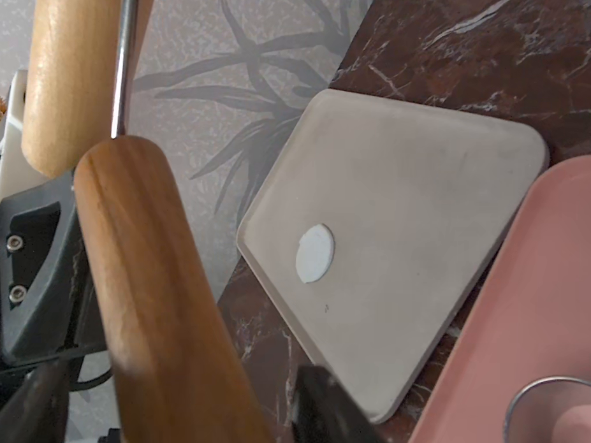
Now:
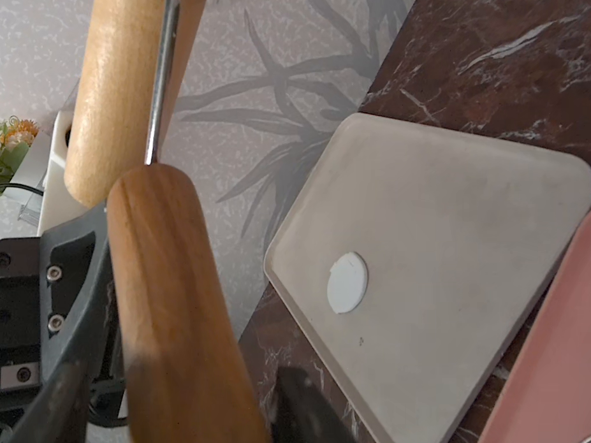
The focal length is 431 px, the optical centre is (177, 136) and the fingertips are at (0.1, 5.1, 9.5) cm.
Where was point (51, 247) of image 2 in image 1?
[10, 216]
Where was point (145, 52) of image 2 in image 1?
[102, 12]
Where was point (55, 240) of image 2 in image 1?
[15, 209]
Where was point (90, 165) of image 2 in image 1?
[49, 134]
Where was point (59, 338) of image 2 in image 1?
[21, 310]
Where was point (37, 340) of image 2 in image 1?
out of view
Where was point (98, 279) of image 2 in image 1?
[63, 251]
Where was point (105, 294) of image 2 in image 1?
[71, 266]
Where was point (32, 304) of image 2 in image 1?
out of view
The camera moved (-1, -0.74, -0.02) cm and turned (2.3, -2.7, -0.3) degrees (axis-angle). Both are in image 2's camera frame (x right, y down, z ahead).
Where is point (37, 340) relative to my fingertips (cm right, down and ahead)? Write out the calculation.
Same point in image 1: out of view, so can't triangulate
Depth ~ 19.6 cm
Right of the camera ~ -6.3 cm
Down from the camera ~ 8.6 cm
From the fingertips = (right, down, depth) - fingertips = (-6.3, 8.6, 19.6) - (0.1, 5.1, 9.5) = (-6.4, 3.5, 10.1) cm
Is that point where the fingertips would close? no
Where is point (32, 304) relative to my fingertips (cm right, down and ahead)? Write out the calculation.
Same point in image 1: out of view, so can't triangulate
Depth ~ 20.2 cm
Right of the camera ~ -6.8 cm
Down from the camera ~ 7.3 cm
From the fingertips = (right, down, depth) - fingertips = (-6.8, 7.3, 20.2) - (0.1, 5.1, 9.5) = (-6.9, 2.2, 10.7) cm
Is that point where the fingertips would close? no
